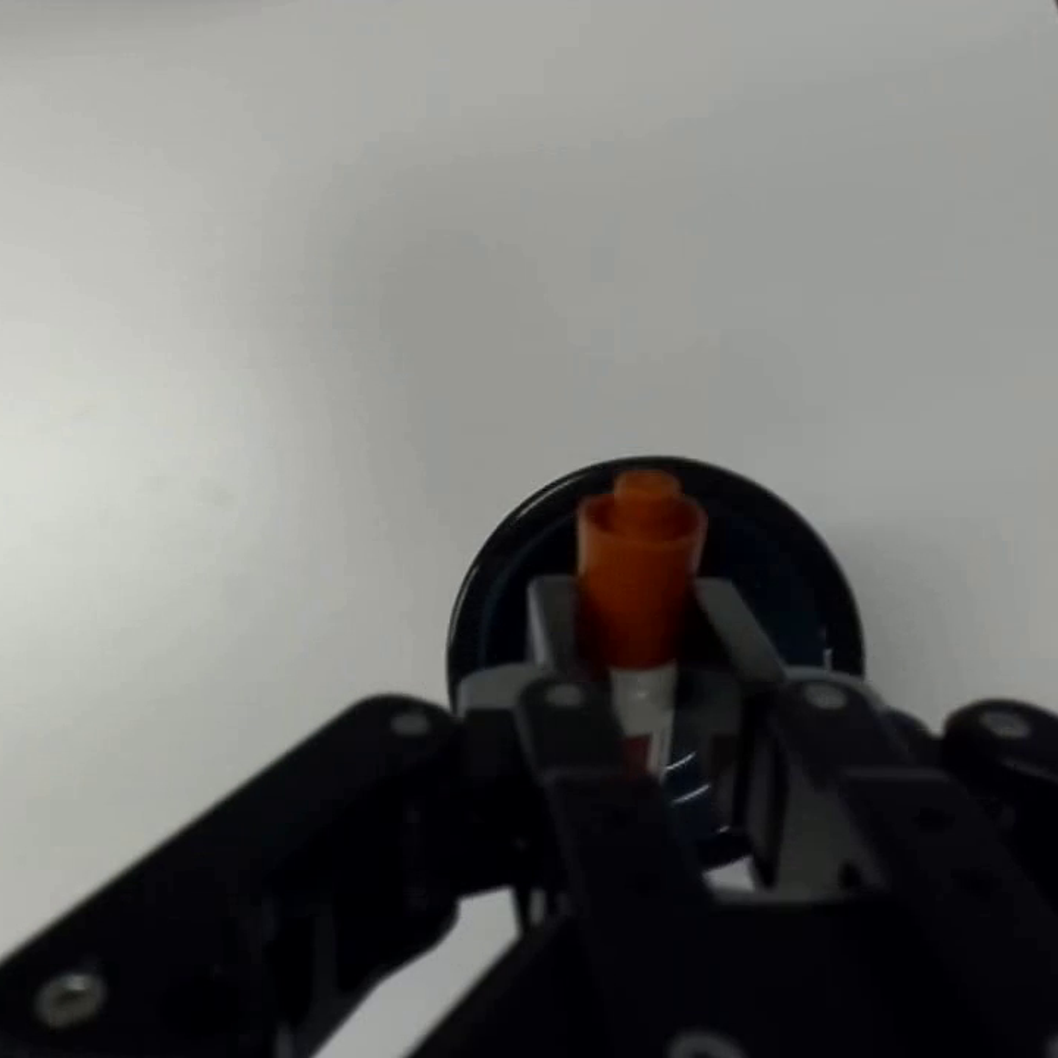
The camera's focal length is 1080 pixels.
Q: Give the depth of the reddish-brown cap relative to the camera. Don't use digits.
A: Sixteen centimetres.
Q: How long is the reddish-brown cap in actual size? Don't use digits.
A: Three centimetres.
